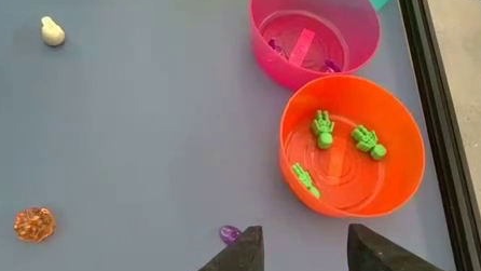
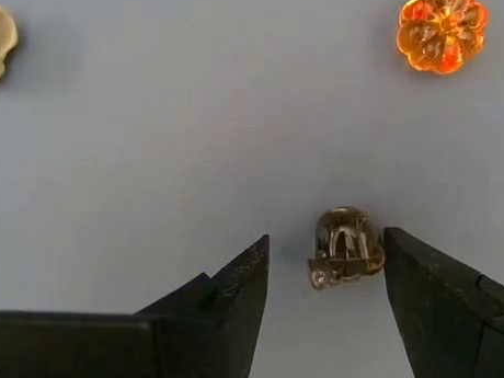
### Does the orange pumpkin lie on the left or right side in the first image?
left

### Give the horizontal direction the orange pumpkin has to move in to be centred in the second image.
left

